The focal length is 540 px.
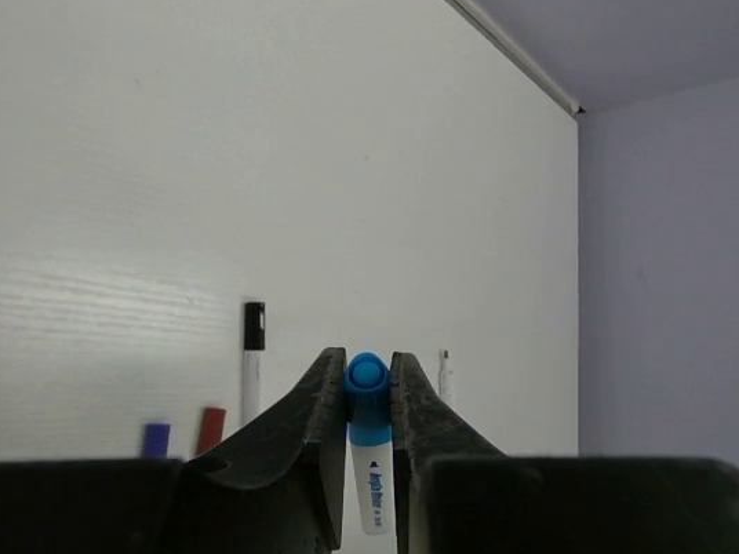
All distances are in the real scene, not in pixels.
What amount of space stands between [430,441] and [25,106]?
0.261m

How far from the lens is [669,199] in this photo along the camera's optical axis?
2.391ft

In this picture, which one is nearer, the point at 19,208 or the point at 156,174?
the point at 19,208

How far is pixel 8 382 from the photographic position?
240 mm

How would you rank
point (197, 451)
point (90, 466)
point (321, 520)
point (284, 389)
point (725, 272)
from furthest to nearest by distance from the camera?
point (725, 272) > point (284, 389) > point (197, 451) > point (321, 520) > point (90, 466)

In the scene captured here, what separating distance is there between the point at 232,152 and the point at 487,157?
323mm

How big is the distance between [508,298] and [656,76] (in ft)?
1.263

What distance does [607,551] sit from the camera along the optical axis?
29 millimetres

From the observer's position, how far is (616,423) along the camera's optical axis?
735mm

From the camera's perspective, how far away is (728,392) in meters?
0.652

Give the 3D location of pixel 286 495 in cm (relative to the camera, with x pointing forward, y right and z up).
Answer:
(6.0, -0.9, -2.5)

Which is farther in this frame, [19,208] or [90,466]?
[19,208]

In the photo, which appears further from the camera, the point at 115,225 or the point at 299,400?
the point at 115,225

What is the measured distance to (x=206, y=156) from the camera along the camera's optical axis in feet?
1.060

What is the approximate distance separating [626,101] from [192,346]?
0.730 m

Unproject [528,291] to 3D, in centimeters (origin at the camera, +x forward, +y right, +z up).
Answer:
(63.3, 18.9, -1.7)

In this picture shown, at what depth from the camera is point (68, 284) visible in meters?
0.261

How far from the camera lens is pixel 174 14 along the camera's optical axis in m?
0.314

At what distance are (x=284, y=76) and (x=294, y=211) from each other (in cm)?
9.2

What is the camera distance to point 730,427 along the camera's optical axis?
64.6 cm

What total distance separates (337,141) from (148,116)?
0.478ft

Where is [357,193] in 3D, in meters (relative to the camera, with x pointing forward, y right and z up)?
(0.421, -0.009, 0.064)

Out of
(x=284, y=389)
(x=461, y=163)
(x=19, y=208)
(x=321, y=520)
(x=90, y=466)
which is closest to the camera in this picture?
(x=90, y=466)
